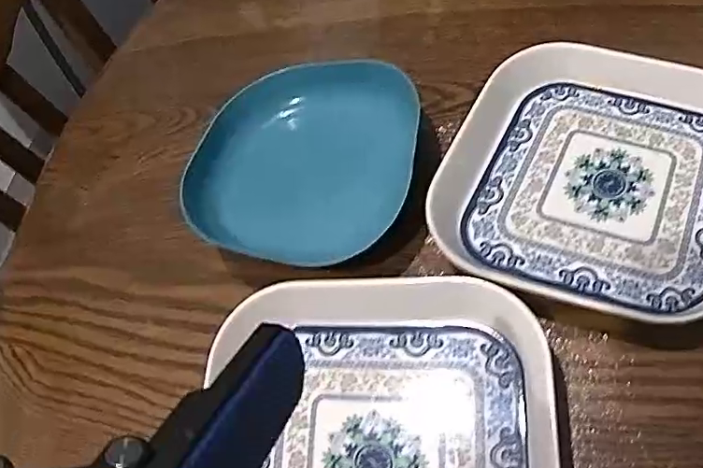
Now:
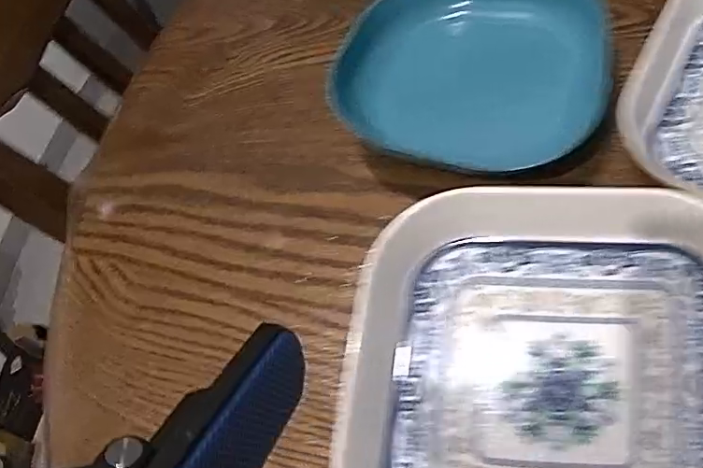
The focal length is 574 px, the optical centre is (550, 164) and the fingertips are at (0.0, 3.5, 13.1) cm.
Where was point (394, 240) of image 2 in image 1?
[229, 331]
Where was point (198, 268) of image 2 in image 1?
[93, 355]
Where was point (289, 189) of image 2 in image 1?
[160, 282]
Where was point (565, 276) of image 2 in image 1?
[378, 358]
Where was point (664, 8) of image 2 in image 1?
[485, 87]
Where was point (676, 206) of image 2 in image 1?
[476, 290]
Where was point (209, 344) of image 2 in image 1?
[105, 421]
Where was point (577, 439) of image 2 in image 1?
out of view
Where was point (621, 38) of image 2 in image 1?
[447, 120]
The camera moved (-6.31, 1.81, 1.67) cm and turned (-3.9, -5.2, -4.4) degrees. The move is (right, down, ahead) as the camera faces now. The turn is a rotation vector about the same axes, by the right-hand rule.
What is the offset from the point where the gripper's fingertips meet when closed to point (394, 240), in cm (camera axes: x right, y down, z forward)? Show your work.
In image 1: (229, 331)
Lens distortion: too large to triangulate
Estimated depth: about 22.2 cm
Right of the camera: about -6.2 cm
Down from the camera: about 3.0 cm
From the fingertips = (right, down, depth) - fingertips = (-6.2, 3.0, 22.2) - (0.0, 3.5, 13.1) = (-6.2, -0.5, 9.1) cm
Between the fingers? no
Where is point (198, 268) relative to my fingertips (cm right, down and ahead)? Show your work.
In image 1: (93, 355)
Lens distortion: too large to triangulate
Estimated depth: about 23.2 cm
Right of the camera: about -16.7 cm
Down from the camera: about 4.9 cm
From the fingertips = (right, down, depth) - fingertips = (-16.7, 4.9, 23.2) - (0.0, 3.5, 13.1) = (-16.7, 1.4, 10.1) cm
Between the fingers? no
